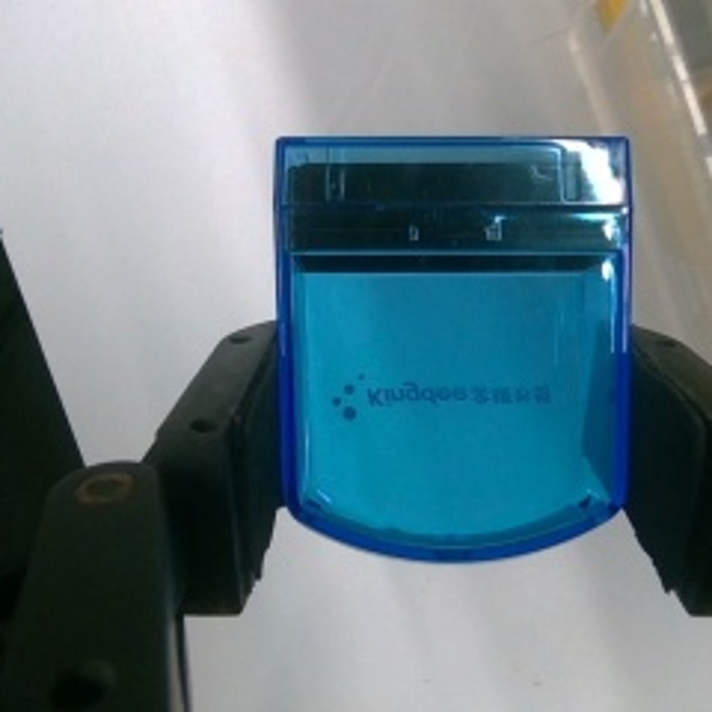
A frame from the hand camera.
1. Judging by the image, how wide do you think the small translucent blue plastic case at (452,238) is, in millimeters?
48 millimeters.
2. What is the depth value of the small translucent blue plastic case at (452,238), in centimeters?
8.7 centimeters.
